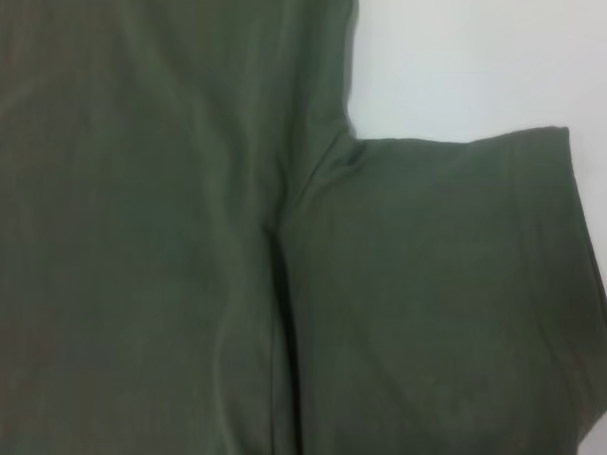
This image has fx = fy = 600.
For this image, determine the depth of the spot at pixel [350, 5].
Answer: Approximately 0.287 metres.
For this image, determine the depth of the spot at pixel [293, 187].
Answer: Approximately 0.258 metres.
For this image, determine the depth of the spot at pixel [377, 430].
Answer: Approximately 0.217 metres.
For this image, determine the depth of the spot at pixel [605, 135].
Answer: Approximately 0.232 metres.
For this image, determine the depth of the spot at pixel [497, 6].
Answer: Approximately 0.265 metres.
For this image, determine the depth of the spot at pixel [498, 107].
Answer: Approximately 0.249 metres.
